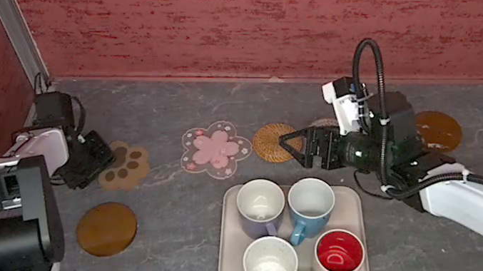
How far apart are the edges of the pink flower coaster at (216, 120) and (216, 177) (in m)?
0.14
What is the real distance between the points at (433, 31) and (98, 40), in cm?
76.0
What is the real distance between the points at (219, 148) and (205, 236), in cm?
20.8
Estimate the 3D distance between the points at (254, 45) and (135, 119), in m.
0.32
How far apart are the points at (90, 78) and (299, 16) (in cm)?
53.3
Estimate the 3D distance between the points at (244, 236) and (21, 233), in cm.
46.6
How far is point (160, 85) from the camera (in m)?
1.24
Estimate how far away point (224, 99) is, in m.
1.22
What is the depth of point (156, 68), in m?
1.25
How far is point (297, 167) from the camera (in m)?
1.09
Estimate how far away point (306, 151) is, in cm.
80.8
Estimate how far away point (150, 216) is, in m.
1.01
